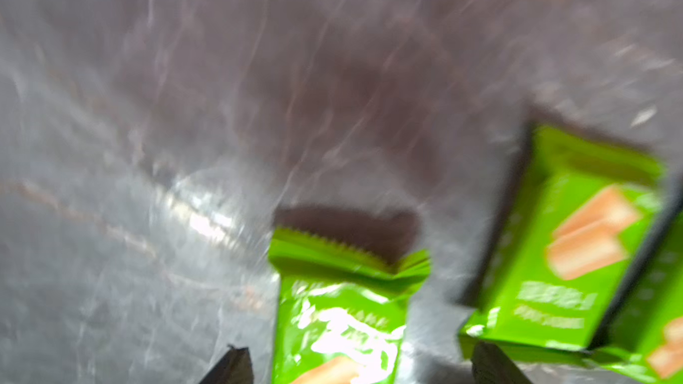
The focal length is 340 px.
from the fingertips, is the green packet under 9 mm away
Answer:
no
